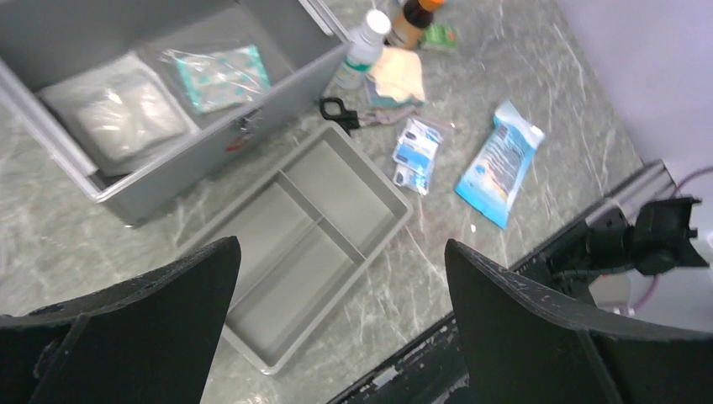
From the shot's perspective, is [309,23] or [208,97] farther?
[208,97]

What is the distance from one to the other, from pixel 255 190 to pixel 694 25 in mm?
730

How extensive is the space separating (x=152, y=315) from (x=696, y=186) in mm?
892

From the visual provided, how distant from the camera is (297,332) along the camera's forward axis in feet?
1.193

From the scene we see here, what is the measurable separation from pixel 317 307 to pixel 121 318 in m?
0.315

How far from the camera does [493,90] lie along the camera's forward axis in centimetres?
56.5

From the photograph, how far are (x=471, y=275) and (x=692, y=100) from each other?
76.4 cm

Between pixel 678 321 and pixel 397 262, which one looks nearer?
pixel 397 262

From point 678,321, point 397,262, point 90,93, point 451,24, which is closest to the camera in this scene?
point 90,93

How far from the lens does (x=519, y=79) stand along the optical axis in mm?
594

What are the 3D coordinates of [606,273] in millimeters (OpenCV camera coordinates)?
(369, 101, 528)

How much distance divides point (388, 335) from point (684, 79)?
0.667 m

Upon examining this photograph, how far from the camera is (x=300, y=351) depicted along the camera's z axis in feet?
1.236

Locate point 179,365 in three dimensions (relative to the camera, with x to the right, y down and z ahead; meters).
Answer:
(-0.049, 0.045, 0.100)

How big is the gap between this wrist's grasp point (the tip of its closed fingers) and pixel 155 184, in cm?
20.4

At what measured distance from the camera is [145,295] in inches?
3.35

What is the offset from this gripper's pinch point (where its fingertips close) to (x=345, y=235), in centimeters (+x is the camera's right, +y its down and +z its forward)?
(-0.5, 1.8, 27.2)

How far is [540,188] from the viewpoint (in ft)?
1.823

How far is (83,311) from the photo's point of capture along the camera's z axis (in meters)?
0.072

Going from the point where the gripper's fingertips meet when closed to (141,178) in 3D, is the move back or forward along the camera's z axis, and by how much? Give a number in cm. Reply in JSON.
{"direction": "forward", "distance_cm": 10.3}

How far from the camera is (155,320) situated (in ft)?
0.288

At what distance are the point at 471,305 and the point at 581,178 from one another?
1.949ft

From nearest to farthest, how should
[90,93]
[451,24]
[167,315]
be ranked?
[167,315] < [90,93] < [451,24]

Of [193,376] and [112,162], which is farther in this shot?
[112,162]

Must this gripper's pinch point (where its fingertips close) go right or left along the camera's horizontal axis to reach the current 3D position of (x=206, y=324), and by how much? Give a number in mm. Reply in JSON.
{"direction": "left", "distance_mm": 42}

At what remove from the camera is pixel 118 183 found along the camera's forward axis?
24.2 cm

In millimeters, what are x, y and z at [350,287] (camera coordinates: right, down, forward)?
(-5, 86, 376)
